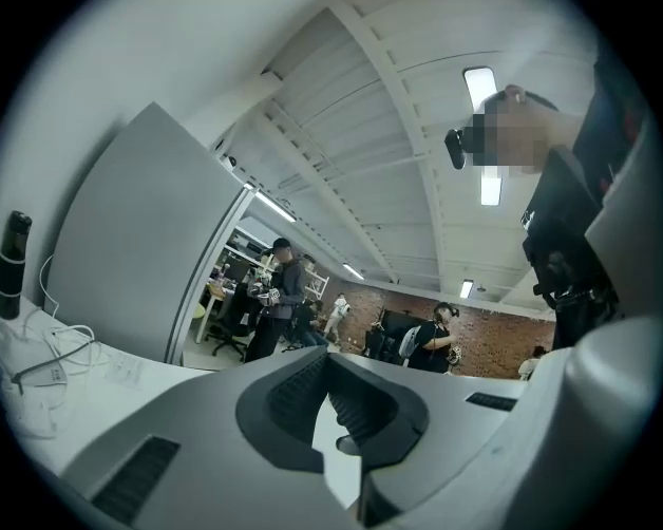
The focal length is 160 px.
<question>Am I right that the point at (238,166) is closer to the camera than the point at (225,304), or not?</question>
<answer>No.</answer>
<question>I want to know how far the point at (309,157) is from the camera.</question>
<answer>~2.06 m.</answer>
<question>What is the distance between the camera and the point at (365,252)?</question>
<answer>~4.27 m.</answer>
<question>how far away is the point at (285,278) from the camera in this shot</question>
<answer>~1.57 m.</answer>
